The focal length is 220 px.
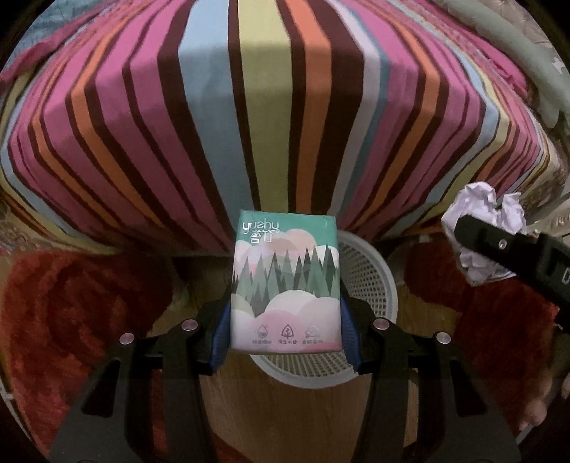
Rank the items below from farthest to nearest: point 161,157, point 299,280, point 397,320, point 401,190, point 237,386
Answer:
point 397,320 → point 237,386 → point 401,190 → point 161,157 → point 299,280

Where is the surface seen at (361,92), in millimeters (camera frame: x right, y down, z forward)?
(53, -96, 123)

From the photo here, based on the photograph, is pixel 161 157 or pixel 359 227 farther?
pixel 359 227

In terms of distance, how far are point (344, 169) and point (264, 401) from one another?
1.870 ft

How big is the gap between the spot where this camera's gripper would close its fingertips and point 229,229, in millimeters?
166

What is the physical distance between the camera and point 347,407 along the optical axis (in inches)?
17.63

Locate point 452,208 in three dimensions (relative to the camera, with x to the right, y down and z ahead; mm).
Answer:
(103, -14, 104)

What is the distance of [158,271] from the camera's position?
0.36m

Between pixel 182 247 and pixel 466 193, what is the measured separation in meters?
0.36

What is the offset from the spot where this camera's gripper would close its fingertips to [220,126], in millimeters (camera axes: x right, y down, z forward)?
(-45, -108, 6)

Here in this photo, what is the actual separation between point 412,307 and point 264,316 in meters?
0.61

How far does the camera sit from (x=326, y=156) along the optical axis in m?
0.18

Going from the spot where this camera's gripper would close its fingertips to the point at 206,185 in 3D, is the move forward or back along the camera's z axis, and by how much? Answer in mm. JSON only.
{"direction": "forward", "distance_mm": 60}

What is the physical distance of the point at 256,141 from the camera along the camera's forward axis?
15.5cm

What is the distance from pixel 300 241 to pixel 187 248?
284 mm

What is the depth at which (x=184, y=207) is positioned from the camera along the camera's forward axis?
216mm

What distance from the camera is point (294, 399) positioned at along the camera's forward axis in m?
0.45

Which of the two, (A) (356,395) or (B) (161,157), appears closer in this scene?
(B) (161,157)

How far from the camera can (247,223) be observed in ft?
0.35

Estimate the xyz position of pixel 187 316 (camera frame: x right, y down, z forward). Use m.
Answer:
(-0.245, 0.215, 0.484)

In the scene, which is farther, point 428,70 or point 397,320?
point 397,320

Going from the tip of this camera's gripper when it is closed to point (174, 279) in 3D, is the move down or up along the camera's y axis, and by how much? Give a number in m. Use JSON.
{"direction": "down", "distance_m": 0.079}

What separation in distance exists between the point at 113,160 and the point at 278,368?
13.03 inches

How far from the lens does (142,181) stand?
0.17 metres

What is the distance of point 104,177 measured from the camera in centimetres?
14.7

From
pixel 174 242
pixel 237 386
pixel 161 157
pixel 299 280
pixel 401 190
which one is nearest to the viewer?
pixel 299 280

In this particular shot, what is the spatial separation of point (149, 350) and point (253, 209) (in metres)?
0.19
